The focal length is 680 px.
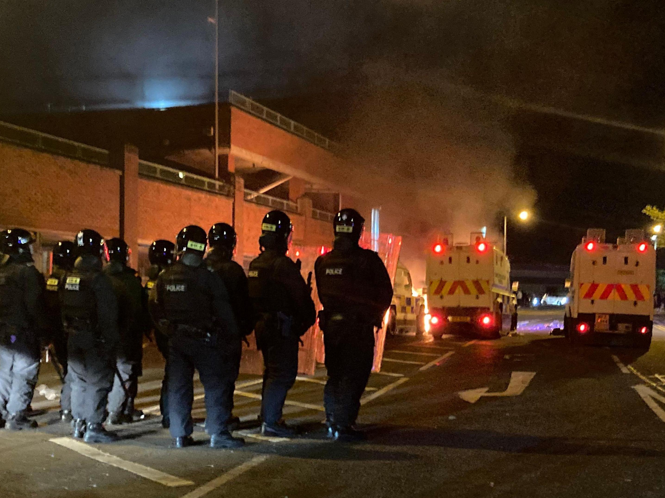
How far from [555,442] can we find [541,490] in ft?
4.69

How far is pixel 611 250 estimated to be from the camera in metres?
14.7

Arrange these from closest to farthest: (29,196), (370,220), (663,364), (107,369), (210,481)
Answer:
(210,481)
(107,369)
(663,364)
(29,196)
(370,220)

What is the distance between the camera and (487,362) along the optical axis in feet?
37.9

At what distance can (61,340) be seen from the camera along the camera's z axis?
241 inches

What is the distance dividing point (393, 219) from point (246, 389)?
22812 millimetres

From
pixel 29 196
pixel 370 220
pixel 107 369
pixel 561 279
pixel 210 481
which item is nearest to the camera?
pixel 210 481

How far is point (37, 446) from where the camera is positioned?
537 cm

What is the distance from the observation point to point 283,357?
5.63 meters

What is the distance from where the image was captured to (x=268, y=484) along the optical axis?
14.5 ft

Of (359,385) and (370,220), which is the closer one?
(359,385)

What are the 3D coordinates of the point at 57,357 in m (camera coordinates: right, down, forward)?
(-2.55, 1.01, 6.27)

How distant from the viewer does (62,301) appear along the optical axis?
17.9 ft

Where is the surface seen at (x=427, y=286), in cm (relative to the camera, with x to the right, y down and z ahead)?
(225, 88, 1628)

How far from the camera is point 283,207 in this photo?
2558cm

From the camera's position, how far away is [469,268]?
52.1ft

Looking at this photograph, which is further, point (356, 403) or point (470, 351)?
point (470, 351)

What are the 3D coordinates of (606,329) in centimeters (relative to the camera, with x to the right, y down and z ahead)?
(573, 169, 1446)

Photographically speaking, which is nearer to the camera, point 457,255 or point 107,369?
point 107,369

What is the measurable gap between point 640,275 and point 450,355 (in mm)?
4756

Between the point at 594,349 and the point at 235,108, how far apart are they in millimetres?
13472

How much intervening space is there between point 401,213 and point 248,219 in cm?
973

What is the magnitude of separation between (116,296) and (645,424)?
4918 millimetres
